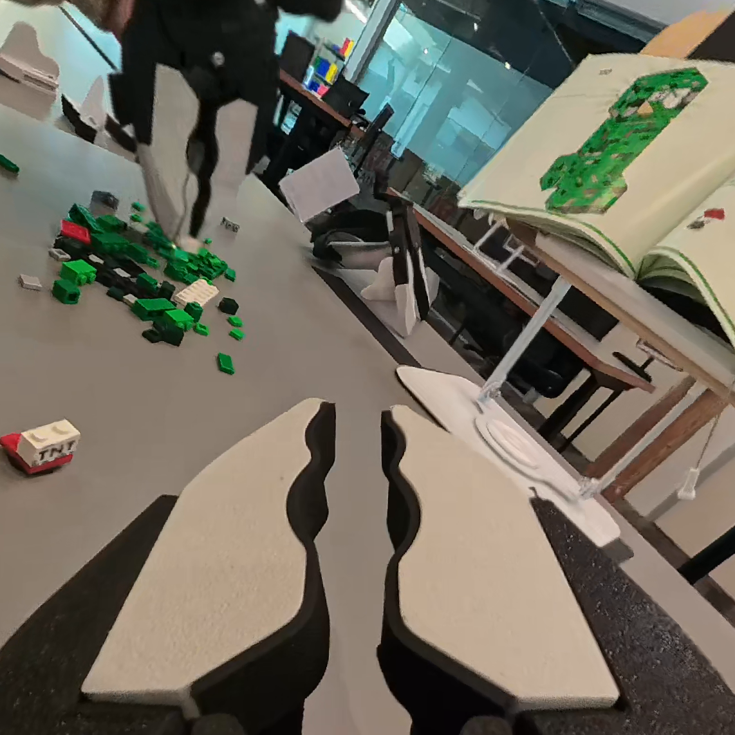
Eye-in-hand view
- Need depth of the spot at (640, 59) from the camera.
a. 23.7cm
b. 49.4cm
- b. 49.4cm
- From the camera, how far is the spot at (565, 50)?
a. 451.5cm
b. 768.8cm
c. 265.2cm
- a. 451.5cm
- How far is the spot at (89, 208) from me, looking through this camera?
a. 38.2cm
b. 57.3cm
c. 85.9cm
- a. 38.2cm
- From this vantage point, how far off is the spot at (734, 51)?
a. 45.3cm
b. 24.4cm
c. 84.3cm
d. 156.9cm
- a. 45.3cm
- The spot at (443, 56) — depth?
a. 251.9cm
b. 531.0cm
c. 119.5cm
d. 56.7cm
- b. 531.0cm
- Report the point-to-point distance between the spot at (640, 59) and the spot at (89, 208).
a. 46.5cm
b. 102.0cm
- a. 46.5cm
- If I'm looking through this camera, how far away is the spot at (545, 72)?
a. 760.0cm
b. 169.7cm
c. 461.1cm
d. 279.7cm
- c. 461.1cm
